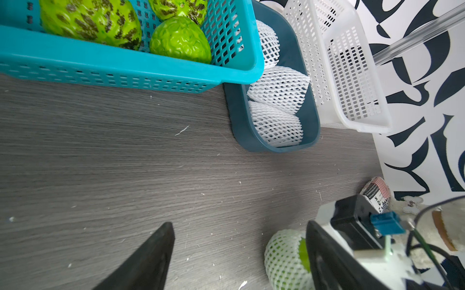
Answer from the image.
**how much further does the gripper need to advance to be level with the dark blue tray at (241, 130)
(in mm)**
153 mm

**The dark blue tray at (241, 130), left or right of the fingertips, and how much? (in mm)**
right by 8 mm

